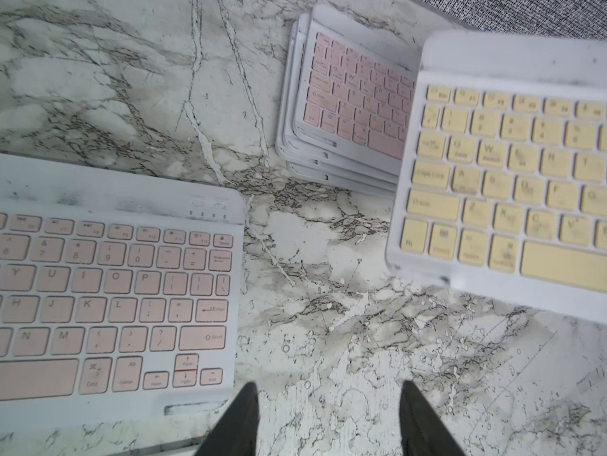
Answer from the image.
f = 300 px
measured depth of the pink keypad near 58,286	193 mm.
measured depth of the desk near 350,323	248 mm.
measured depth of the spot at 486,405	269 mm.
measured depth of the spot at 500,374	283 mm.
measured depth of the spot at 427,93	187 mm.
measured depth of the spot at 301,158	261 mm.
